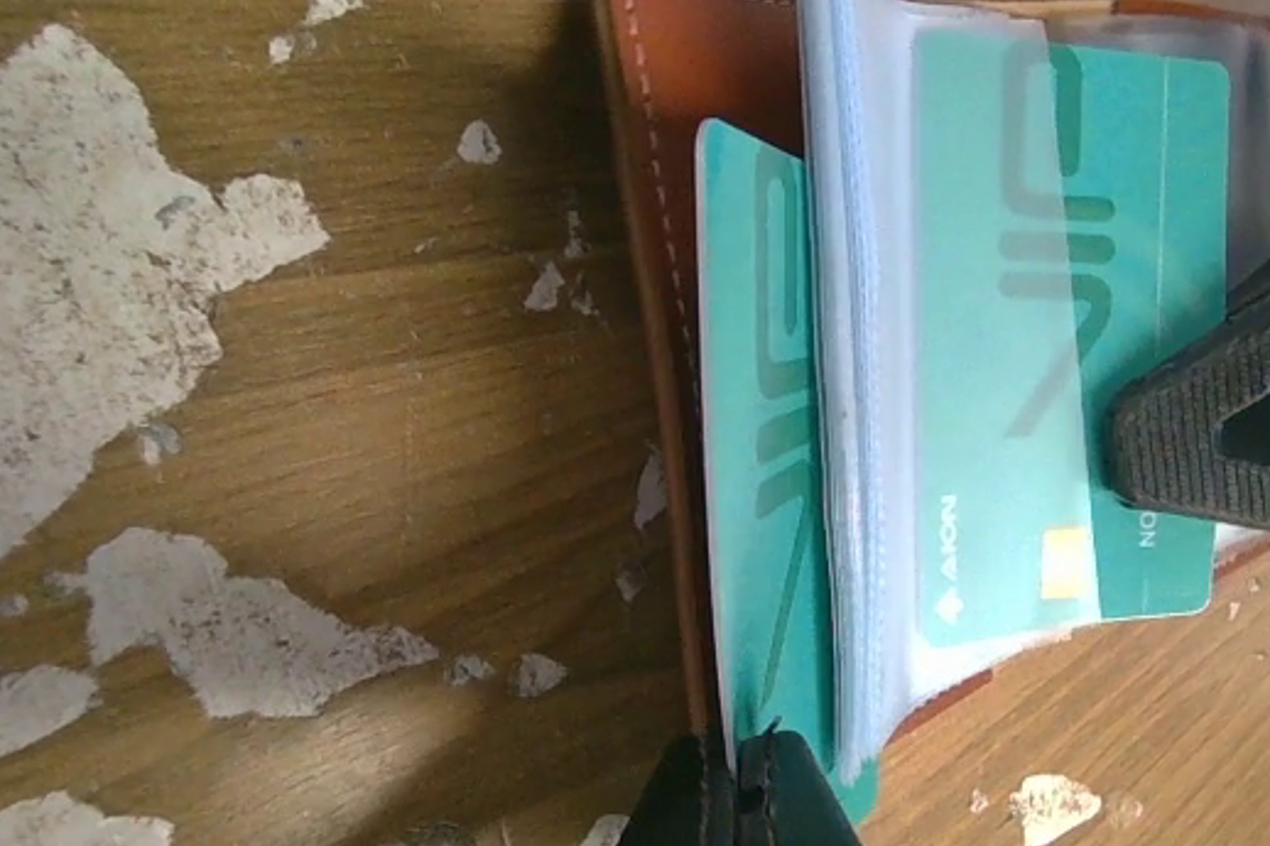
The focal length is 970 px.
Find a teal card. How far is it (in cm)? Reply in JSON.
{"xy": [1072, 165], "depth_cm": 13.7}
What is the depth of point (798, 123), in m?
0.120
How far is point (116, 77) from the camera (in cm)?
7.8
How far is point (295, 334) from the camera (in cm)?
8.7
